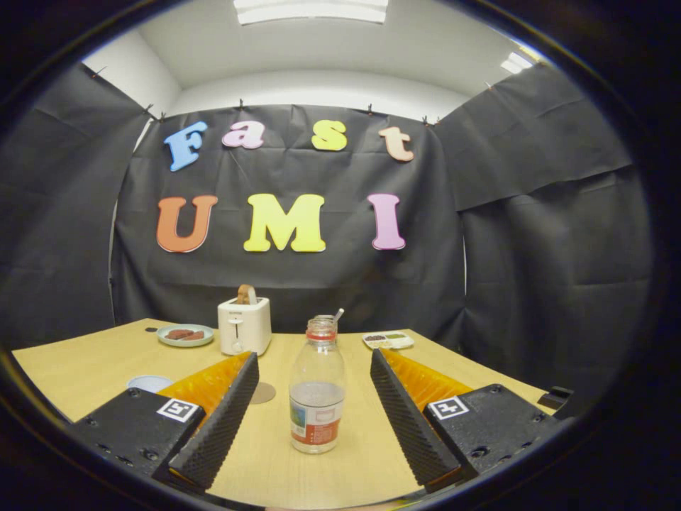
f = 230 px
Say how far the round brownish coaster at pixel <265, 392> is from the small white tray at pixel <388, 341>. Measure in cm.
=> Around 44.3cm
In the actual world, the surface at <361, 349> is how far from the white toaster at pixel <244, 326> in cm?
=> Around 33.7cm
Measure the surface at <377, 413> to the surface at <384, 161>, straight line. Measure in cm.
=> Around 120.6cm
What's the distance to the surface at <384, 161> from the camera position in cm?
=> Around 112.4cm
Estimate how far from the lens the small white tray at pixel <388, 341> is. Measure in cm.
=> Around 67.5cm
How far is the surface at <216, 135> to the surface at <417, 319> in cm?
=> Around 151.6cm
